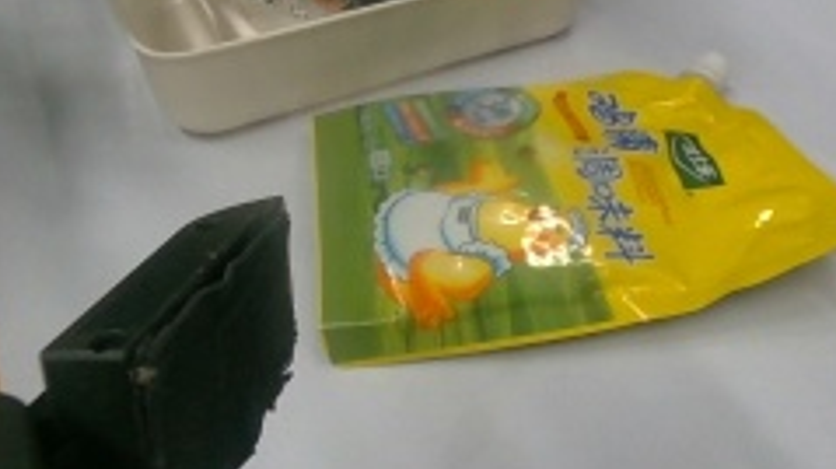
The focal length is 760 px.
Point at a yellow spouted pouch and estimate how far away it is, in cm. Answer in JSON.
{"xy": [547, 211], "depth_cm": 28.6}
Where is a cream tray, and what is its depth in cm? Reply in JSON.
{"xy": [232, 78], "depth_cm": 31.8}
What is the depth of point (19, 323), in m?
0.273
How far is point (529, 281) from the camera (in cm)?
26.7
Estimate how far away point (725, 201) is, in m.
0.305
